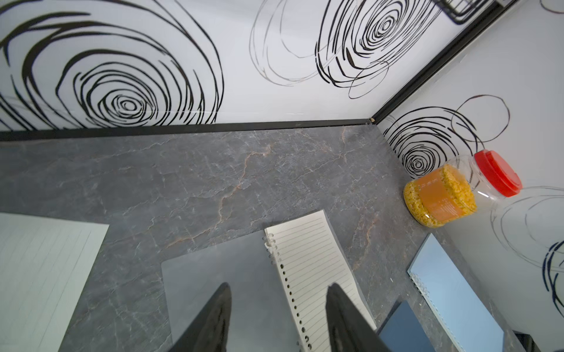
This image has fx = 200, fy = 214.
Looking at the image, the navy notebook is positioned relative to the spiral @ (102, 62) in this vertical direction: down.
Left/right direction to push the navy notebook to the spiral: left.
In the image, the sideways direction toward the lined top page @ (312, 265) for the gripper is right.
